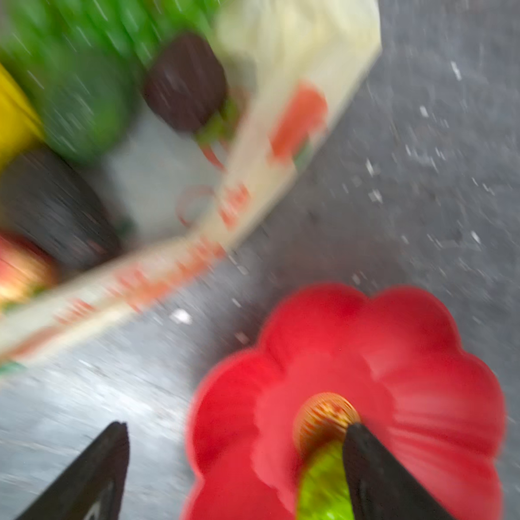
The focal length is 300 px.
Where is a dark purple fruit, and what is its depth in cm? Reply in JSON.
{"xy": [187, 82], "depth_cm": 19.1}
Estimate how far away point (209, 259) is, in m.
0.168
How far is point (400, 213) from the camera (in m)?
0.274
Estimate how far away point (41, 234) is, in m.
0.181
